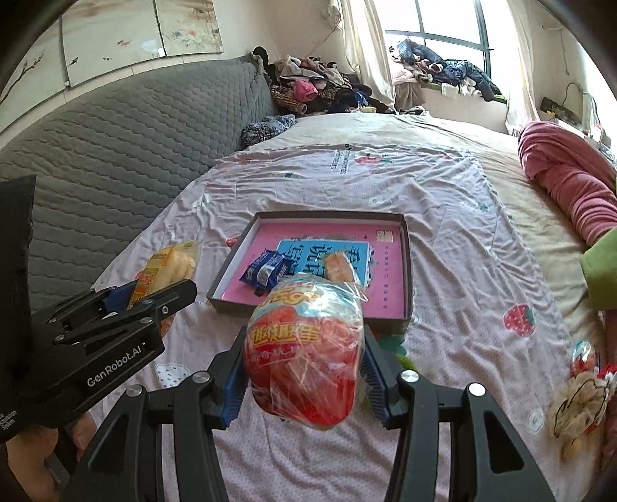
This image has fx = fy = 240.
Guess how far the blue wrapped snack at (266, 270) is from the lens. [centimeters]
Approximately 37.6 cm
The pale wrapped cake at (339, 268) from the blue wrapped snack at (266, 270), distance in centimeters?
Approximately 11.6 cm
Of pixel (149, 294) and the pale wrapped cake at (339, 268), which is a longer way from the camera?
The pale wrapped cake at (339, 268)
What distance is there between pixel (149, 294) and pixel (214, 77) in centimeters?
Approximately 135.4 cm
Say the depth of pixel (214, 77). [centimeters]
Approximately 89.3 cm
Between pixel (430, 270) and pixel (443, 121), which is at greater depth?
Pixel (443, 121)
